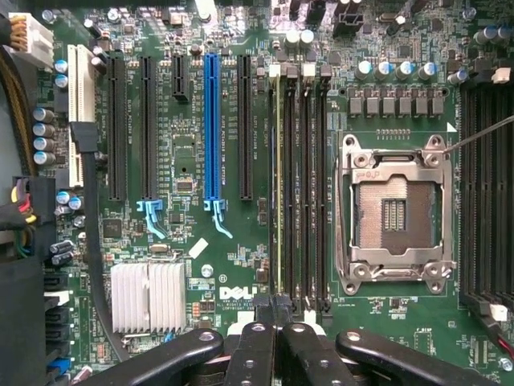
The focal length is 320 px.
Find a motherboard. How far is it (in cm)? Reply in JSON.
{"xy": [268, 180], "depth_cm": 20.3}
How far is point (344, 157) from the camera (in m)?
0.202
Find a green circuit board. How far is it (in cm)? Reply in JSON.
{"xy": [423, 321], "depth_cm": 20.6}
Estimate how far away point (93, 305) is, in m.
0.206
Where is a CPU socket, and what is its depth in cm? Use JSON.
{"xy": [393, 213], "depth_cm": 20.3}
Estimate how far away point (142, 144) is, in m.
0.196
